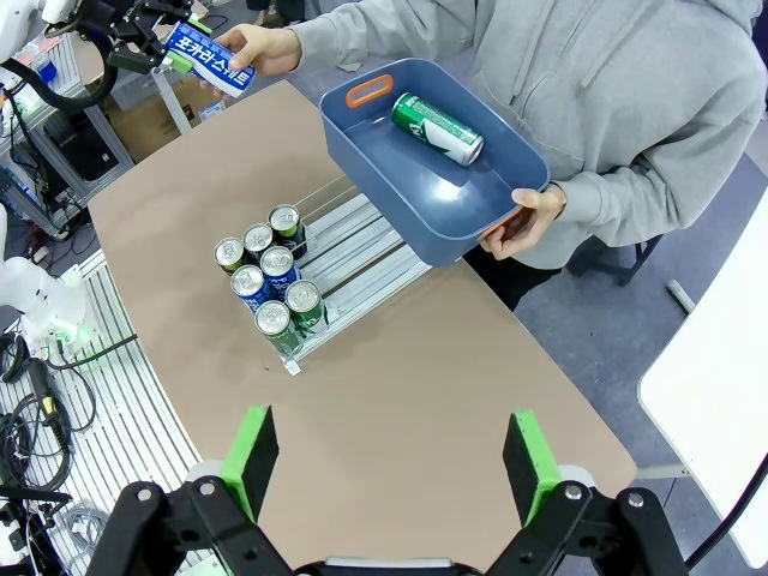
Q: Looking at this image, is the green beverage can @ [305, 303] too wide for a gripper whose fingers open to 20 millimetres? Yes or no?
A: Yes.
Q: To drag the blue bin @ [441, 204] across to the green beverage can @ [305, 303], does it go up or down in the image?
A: Down.
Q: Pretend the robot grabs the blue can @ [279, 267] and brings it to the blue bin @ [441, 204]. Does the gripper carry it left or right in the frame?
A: Right.
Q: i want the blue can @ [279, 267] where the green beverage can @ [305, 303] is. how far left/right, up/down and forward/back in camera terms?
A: 45 millimetres right, 54 millimetres down, 20 millimetres back.
